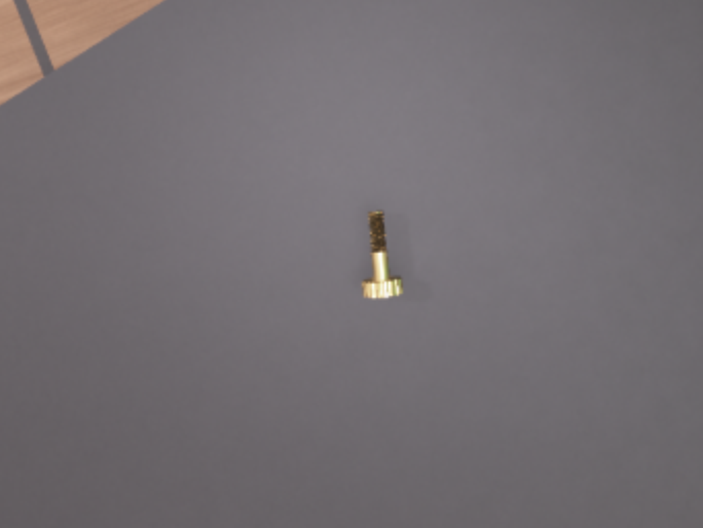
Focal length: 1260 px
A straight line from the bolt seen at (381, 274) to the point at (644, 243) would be 64 mm long.
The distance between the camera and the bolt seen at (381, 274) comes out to 298 mm.
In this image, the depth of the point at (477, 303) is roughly 306 mm.
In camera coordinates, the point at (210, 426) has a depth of 309 mm.
